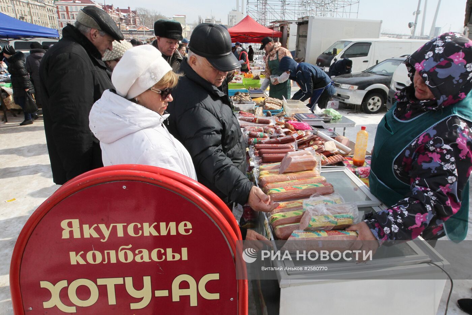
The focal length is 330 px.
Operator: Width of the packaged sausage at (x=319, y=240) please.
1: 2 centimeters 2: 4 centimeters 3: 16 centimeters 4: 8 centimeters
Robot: 4
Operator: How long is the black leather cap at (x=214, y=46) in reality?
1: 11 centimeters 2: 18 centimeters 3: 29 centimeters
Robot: 3
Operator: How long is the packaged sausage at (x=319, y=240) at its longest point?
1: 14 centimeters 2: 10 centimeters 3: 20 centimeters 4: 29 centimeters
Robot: 4
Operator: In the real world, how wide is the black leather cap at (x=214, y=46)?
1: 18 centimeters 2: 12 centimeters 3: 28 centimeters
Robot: 1
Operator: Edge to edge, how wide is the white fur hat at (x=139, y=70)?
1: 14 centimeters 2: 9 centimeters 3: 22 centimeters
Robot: 3
